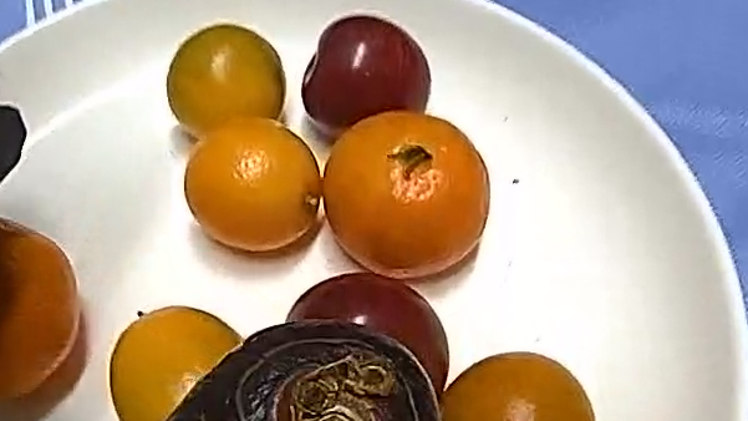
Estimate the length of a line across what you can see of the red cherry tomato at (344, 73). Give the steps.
Actual size ≈ 3.7 cm
Endpoints: (301, 85), (423, 52)
Apparent size = √((423 - 301)² + (85 - 52)²) = 126 px
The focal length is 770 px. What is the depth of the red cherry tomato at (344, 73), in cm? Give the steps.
Depth = focal length × actual size / apparent size = 770 × 3.7 / 126 = 22.6 cm
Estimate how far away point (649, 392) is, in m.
0.174
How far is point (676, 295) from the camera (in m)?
0.180
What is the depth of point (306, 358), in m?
0.115
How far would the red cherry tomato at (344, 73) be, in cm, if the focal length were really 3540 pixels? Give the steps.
Depth = focal length × actual size / apparent size = 3540 × 3.7 / 126 = 104.0 cm
